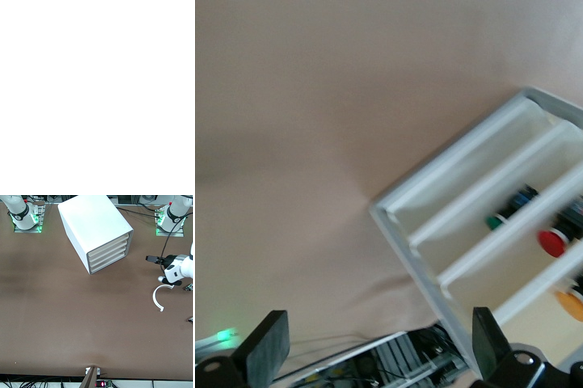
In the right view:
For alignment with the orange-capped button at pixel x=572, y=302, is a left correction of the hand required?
nope

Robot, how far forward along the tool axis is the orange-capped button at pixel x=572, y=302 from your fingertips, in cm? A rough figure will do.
approx. 17 centimetres

